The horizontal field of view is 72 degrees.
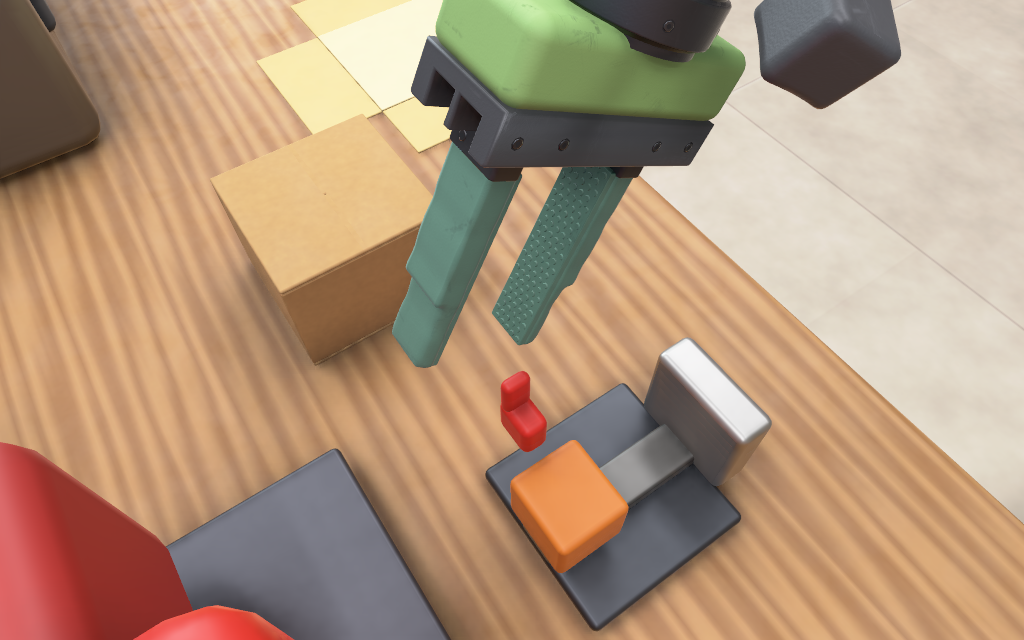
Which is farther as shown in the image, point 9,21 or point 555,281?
point 9,21

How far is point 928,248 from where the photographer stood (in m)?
1.504

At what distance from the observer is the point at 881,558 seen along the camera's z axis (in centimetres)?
40.3

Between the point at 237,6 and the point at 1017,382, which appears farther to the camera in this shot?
the point at 1017,382

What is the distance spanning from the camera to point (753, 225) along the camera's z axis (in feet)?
5.067

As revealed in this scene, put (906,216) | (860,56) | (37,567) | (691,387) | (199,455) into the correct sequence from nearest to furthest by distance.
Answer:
(860,56) → (37,567) → (691,387) → (199,455) → (906,216)

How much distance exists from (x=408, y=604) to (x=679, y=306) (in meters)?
0.271

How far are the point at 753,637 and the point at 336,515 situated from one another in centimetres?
23.6

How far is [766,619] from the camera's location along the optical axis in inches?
15.18

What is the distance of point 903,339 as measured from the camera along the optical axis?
4.521 feet

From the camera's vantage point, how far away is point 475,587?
39.6cm

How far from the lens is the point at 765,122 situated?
1.729 meters

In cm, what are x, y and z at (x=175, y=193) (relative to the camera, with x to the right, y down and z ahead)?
(-27.0, -10.2, 56.8)

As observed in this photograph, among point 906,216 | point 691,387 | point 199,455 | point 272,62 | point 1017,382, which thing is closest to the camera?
point 691,387

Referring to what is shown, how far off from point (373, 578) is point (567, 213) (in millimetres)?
217

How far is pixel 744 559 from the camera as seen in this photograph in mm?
404

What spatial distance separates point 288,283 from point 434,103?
0.685ft

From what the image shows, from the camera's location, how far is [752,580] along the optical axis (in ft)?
1.303

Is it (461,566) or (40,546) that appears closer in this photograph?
(40,546)

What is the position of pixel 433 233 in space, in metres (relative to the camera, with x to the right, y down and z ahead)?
(-0.030, -0.033, 0.267)

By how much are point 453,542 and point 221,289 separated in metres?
0.255

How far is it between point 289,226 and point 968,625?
1.468ft

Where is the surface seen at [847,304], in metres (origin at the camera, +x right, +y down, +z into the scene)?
(0.677, -0.031, 1.425)
